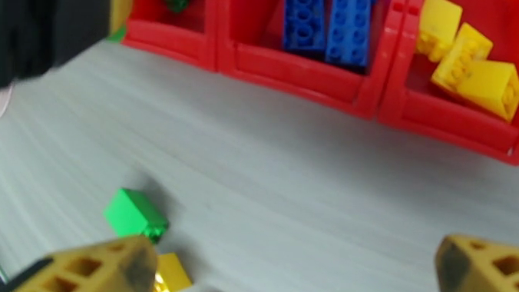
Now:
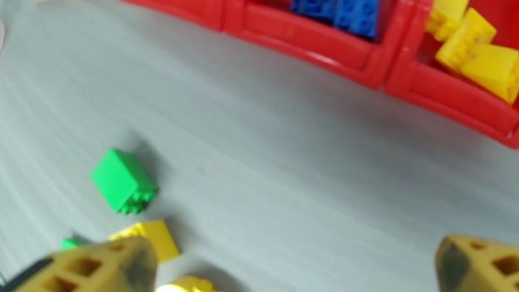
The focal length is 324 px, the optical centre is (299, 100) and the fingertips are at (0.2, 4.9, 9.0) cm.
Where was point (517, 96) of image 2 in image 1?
[516, 110]
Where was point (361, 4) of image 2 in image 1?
[352, 33]
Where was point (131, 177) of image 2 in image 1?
[141, 214]
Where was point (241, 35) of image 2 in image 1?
[235, 75]
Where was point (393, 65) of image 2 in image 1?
[383, 95]
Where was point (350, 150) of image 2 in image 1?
[349, 180]
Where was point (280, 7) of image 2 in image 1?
[271, 44]
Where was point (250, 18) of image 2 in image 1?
[242, 59]
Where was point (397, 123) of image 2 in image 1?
[394, 149]
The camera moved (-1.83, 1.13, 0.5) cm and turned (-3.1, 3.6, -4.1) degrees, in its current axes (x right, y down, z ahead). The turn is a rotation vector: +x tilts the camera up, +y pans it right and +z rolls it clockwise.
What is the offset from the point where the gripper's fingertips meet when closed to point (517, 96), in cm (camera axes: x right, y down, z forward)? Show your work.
Match in image 1: (516, 110)
Lens distortion: too large to triangulate
Estimated depth ≈ 20.7 cm
Right of the camera ≈ 17.0 cm
Down from the camera ≈ -0.3 cm
From the fingertips = (right, down, depth) − fingertips = (17.0, -0.3, 20.7) − (0.2, 4.9, 9.0) = (16.8, -5.2, 11.7) cm
Between the fingers? no
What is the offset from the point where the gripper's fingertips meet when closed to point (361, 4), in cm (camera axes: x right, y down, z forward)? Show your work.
Match in image 1: (352, 33)
Lens distortion: too large to triangulate
Estimated depth ≈ 23.3 cm
Right of the camera ≈ 4.7 cm
Down from the camera ≈ -7.2 cm
From the fingertips = (right, down, depth) − fingertips = (4.7, -7.2, 23.3) − (0.2, 4.9, 9.0) = (4.5, -12.1, 14.3) cm
Between the fingers? no
